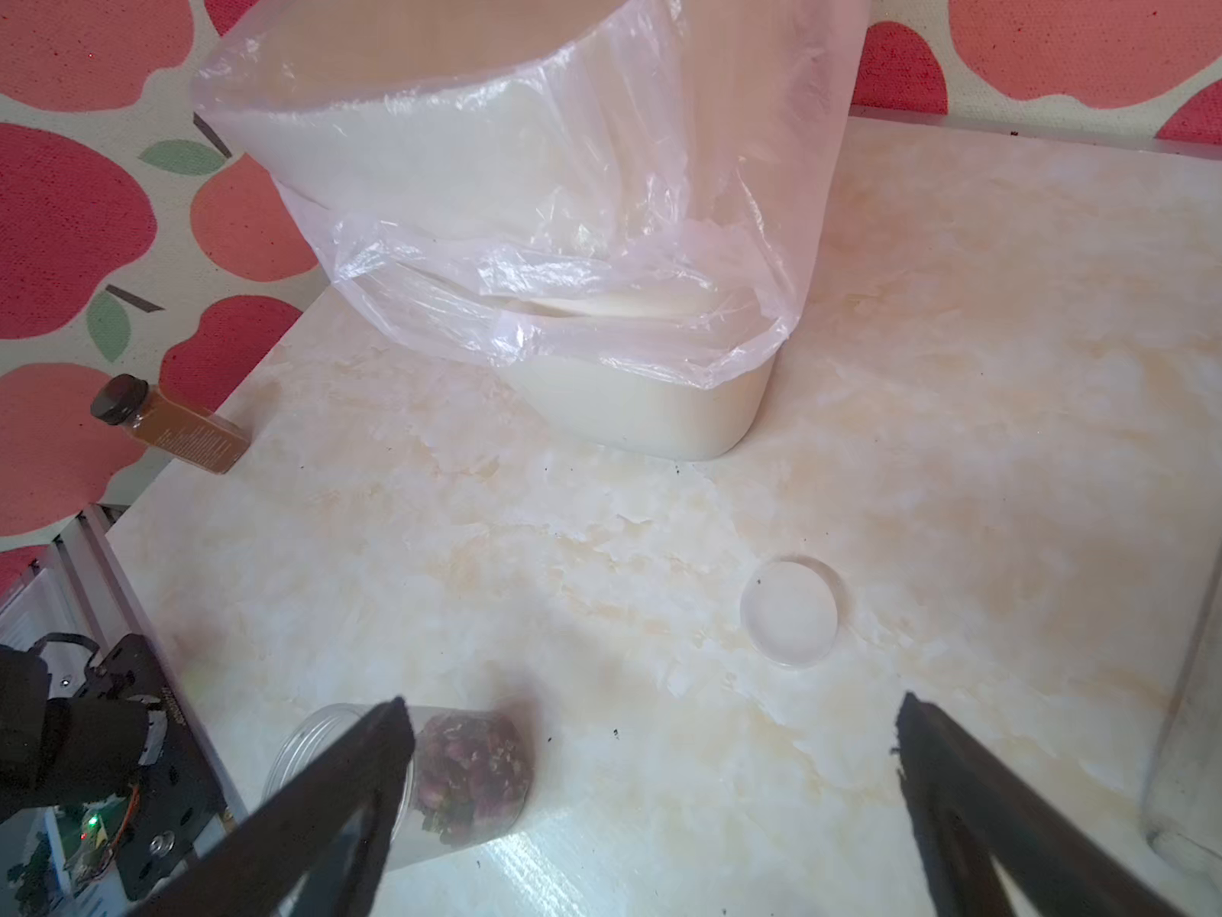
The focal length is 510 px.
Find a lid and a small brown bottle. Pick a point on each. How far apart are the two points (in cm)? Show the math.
Lid: at (793, 613), depth: about 30.7 cm
Small brown bottle: at (174, 426), depth: about 47.5 cm
Offset across the image: about 53.9 cm
Depth offset = 47.5 - 30.7 = 16.8 cm
Straight-line distance = sqrt(offset across the image^2 + depth offset^2) = sqrt(53.9^2 + 16.8^2) = 56.5 cm
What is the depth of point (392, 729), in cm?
9.5
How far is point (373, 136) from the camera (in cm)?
16.0
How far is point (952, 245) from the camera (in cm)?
38.5
